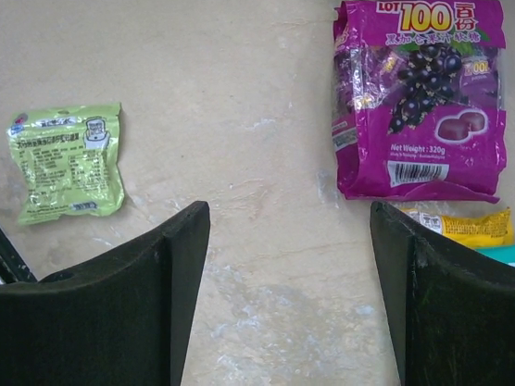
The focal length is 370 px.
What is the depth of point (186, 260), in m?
0.116
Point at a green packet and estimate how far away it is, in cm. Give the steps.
Position in the image: (62, 147)
Edges: (62, 107), (75, 215)
Apparent span = sqrt((75 - 62)**2 + (215 - 107)**2) = 109 px
Actual span ~ 9.3 cm
Depth = focal length * actual span / apparent span = 370 * 9.3 / 109 = 31.6 cm
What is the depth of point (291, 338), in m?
0.313
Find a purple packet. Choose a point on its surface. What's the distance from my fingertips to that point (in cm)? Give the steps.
Where the fingertips would meet: at (289, 207), depth ~ 15.0 cm
Purple packet: at (420, 115), depth ~ 28.0 cm
Forward = object depth - fingertip depth = 28.0 - 15.0 = 13.0 cm
Right of the fingertips ~ 10.0 cm
Down from the fingertips ~ -5.7 cm
Straight-line distance = sqrt(forward**2 + right**2 + down**2) = sqrt(13.0**2 + 10.0**2 + (-5.7)**2) = 17.4 cm
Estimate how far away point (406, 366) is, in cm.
10.5
